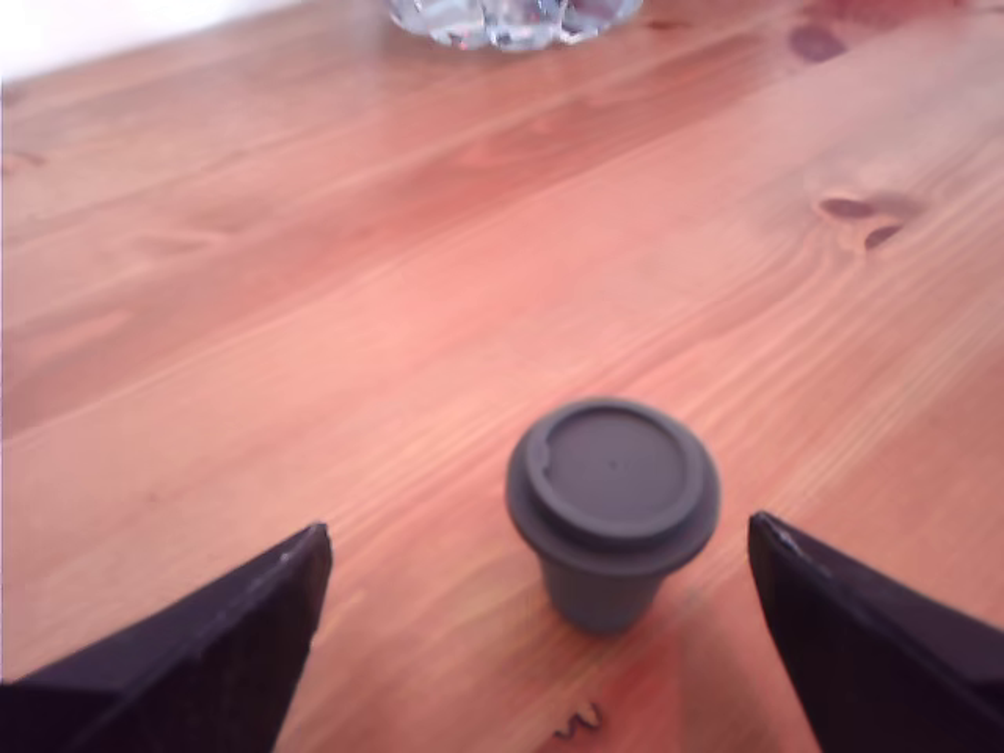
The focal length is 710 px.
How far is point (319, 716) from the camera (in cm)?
13.2
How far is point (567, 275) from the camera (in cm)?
21.9
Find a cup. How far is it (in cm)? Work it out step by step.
Pixel: (612, 485)
Edge pixels: (527, 433), (677, 569)
Apparent size = sqrt((677 - 527)^2 + (569 - 433)^2) = 202 px
Physical size: about 3.3 cm
Depth = focal length * physical size / apparent size = 710 * 3.3 / 202 = 11.6 cm
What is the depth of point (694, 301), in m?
0.208
